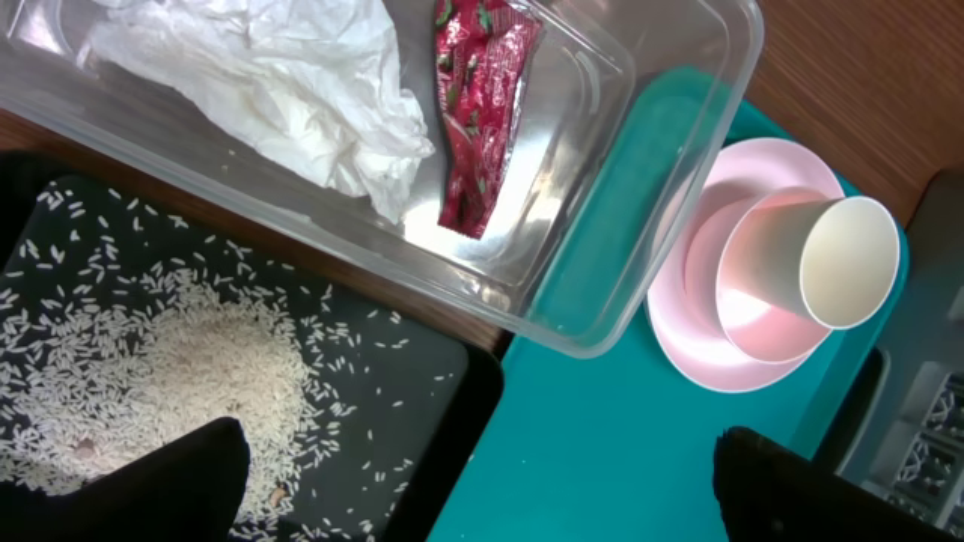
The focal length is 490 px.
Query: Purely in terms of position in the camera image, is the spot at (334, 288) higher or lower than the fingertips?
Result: higher
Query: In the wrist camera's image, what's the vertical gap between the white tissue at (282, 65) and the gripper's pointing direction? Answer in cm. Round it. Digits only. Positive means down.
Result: -6
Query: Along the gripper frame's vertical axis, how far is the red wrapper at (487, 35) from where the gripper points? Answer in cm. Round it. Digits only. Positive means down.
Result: -7
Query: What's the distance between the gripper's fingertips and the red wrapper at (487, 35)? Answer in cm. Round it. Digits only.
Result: 23
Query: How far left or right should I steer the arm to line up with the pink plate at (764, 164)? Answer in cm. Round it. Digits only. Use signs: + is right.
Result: 20
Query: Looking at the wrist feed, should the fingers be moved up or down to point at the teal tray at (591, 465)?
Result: down
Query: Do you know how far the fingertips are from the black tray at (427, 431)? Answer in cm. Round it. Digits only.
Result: 24
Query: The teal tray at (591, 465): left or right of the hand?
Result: right
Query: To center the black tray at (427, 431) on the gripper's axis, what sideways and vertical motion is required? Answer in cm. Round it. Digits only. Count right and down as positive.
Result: [-4, 16]
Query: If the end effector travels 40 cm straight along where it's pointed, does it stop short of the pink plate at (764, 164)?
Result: no
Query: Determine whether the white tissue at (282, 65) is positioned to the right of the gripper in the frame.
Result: no
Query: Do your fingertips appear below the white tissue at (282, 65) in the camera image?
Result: yes
